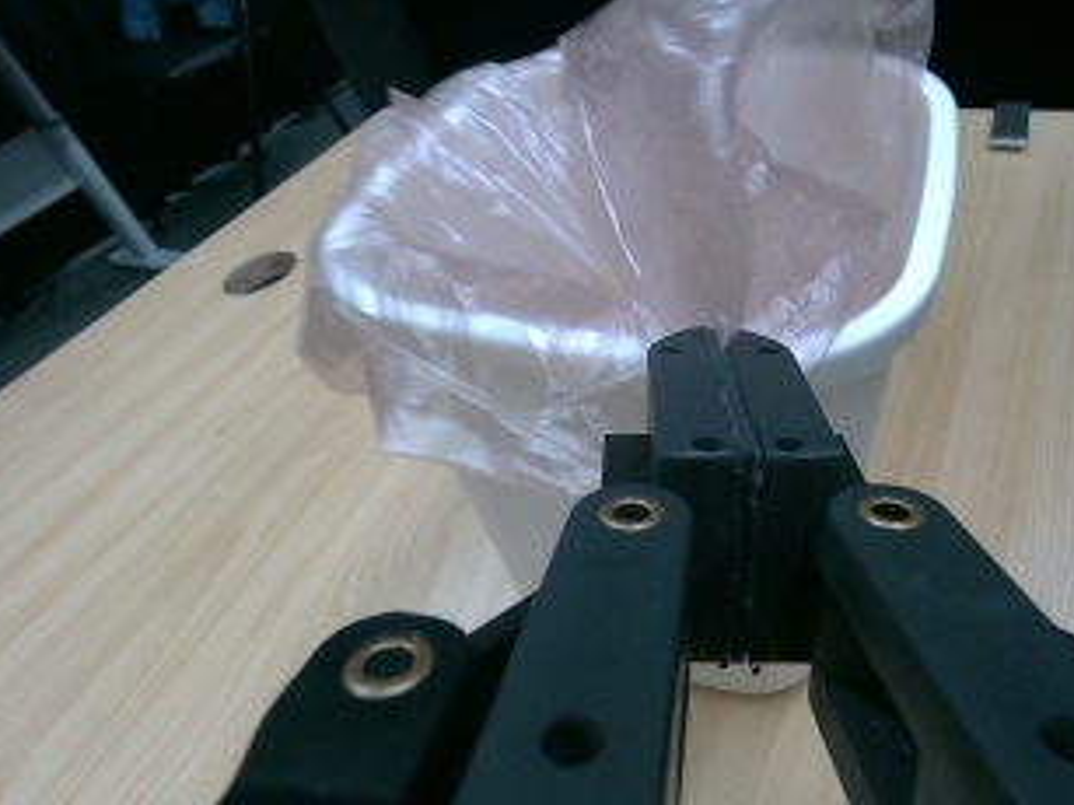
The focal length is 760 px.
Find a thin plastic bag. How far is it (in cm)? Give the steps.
Position in the image: (631, 187)
Edge pixels: (329, 380), (897, 84)
Size in the image = sqrt((897 - 329)^2 + (380 - 84)^2) = 640 px
Actual size ≈ 15.7 cm
Depth = focal length * actual size / size in the image = 760 * 15.7 / 640 = 18.6 cm
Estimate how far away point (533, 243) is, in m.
0.19
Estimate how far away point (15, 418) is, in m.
0.42
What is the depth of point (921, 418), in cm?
31.2
